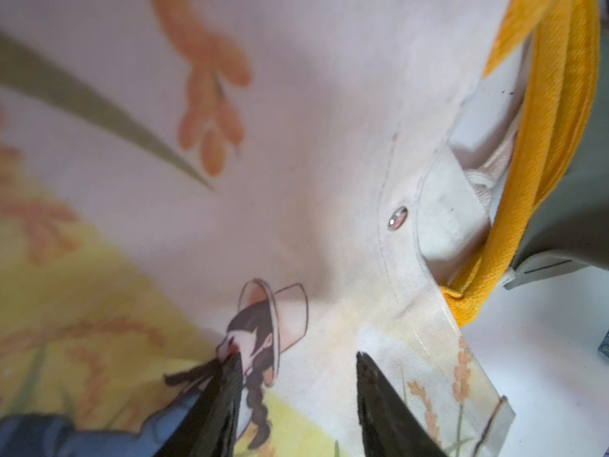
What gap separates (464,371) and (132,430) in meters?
0.183

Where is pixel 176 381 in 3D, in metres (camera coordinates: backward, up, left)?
(-0.098, -0.055, 0.050)

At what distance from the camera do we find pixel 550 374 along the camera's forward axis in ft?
1.096

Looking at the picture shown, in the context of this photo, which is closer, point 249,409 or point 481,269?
point 249,409

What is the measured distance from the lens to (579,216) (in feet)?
0.673

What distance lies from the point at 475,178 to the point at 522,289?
15.8cm

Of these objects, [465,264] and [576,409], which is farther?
[576,409]

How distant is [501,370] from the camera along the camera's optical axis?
27.7cm

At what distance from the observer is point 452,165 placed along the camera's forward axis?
5.67 inches

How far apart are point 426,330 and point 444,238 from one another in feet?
0.176

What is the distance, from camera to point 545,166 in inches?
6.89

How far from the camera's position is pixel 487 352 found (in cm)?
25.5

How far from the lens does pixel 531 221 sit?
8.55 inches

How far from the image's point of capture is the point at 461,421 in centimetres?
17.1

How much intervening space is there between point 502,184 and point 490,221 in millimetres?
27

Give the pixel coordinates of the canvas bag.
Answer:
[285, 178]

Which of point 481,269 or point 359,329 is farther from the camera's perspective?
point 481,269

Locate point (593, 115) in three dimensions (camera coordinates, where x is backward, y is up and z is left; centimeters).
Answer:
(-18.4, 7.5, -20.3)
